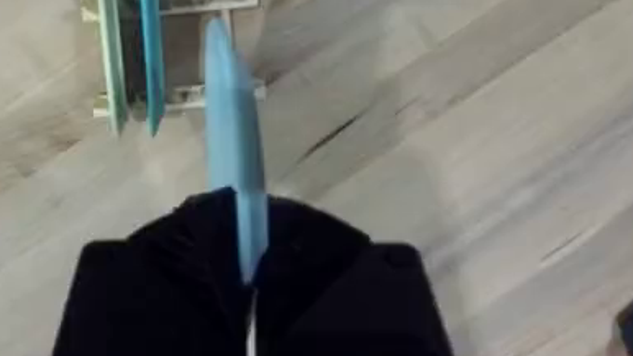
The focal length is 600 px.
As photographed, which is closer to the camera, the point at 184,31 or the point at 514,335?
the point at 184,31

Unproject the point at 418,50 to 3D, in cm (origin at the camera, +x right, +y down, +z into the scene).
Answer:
(7.5, -9.6, 45.8)

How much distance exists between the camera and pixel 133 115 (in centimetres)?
42.7

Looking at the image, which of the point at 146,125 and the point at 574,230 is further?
the point at 574,230

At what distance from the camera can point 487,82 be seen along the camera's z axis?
0.468 m

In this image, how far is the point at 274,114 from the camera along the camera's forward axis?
1.475 feet

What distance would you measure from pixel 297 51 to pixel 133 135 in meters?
0.138

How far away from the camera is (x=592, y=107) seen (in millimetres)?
480

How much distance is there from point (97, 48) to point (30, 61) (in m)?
0.051

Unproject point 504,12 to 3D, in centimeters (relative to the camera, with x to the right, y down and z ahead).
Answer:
(13.8, -12.3, 46.3)

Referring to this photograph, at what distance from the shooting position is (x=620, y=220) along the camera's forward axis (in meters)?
0.494

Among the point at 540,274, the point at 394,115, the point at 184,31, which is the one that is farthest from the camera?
the point at 540,274

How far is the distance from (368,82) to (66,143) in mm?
231

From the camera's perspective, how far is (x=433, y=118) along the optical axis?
1.527 feet

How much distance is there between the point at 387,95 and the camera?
0.459 metres

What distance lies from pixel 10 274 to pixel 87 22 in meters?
0.201

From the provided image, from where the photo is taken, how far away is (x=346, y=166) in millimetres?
461

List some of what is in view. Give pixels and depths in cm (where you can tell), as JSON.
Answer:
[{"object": "cream plate", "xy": [109, 43], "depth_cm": 31.6}, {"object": "light blue plate", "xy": [235, 141]}, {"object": "rack", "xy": [189, 2], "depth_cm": 42.1}]
